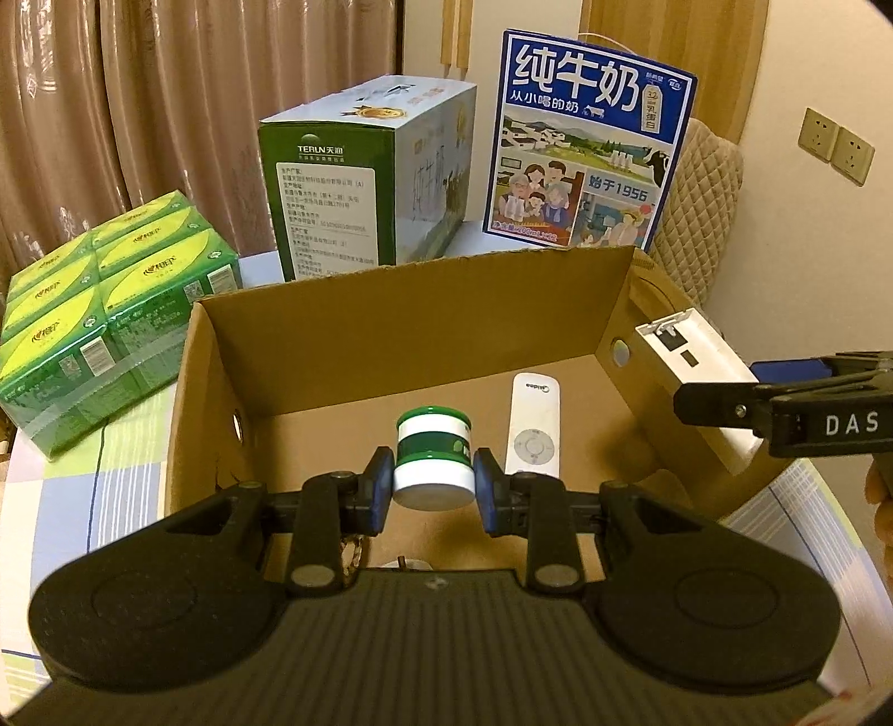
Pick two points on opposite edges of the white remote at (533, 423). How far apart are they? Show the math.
Physical size ≈ 4.1 cm
Edge pixels: (509, 422), (560, 425)
Size in the image = √((560 - 509)² + (425 - 422)²) = 51 px
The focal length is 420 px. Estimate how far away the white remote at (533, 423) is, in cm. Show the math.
Depth = focal length × physical size / size in the image = 420 × 4.1 / 51 = 33.8 cm
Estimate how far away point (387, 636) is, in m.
0.048
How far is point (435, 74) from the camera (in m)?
0.833
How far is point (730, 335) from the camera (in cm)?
81.5
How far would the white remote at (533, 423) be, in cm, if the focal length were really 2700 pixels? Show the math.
Depth = focal length × physical size / size in the image = 2700 × 4.1 / 51 = 217.1 cm
